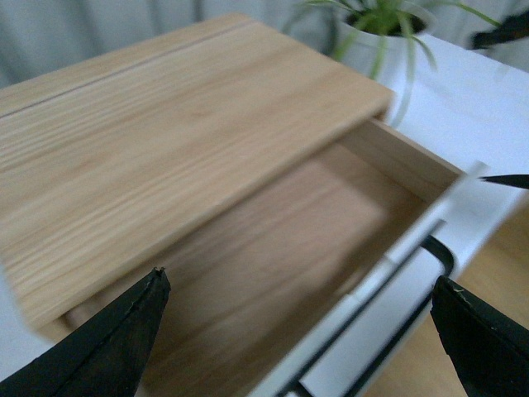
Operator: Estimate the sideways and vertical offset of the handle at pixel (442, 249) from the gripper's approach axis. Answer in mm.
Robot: Move 144 mm to the right and 105 mm down.
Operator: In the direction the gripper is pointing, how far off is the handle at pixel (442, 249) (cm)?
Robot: About 15 cm.
